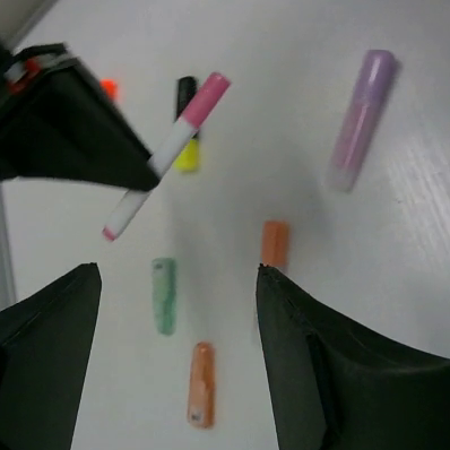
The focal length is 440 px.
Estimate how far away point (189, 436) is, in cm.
46.8
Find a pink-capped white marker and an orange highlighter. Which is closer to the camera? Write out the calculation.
Pink-capped white marker: pixel (191, 120), depth ≈ 24.3 cm
Orange highlighter: pixel (201, 401), depth ≈ 44.7 cm
Depths: 24.3 < 44.7
Closer to the camera: pink-capped white marker
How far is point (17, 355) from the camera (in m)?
0.085
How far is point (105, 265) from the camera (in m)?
0.572
